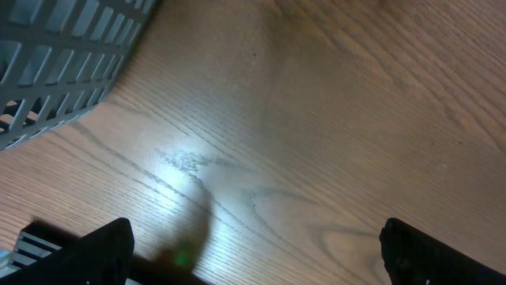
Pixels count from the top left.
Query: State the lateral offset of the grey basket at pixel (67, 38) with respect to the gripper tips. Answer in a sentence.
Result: The arm's lateral step to align the jaws with the grey basket is 0.115 m left.
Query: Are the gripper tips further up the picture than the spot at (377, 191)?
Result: No.
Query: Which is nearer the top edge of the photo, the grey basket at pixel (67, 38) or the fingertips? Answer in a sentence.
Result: The grey basket at pixel (67, 38) is closer to the top edge than the fingertips.
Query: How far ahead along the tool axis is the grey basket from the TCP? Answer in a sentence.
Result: In the gripper's forward direction, the gap from the tips to the grey basket measures 0.099 m.
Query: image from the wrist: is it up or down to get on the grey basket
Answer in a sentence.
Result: As shown by the wrist cam, the gripper reaches the grey basket in aim by moving up.
